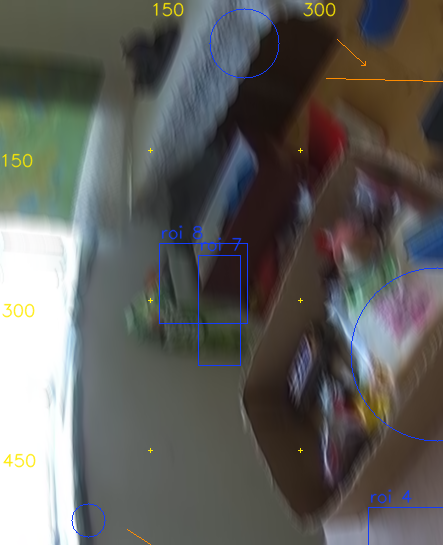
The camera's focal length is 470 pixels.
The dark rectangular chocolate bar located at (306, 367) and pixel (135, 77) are 1.22 metres apart.
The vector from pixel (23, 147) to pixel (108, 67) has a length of 1.03 metres.
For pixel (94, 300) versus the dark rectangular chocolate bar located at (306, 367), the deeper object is pixel (94, 300).
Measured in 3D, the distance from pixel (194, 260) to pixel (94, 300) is 0.24 metres.
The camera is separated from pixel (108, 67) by 2.18 metres.
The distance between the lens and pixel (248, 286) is 0.99 metres.
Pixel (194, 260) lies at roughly 1.07 metres from the camera.
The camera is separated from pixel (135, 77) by 1.33 metres.
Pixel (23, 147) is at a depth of 1.39 metres.
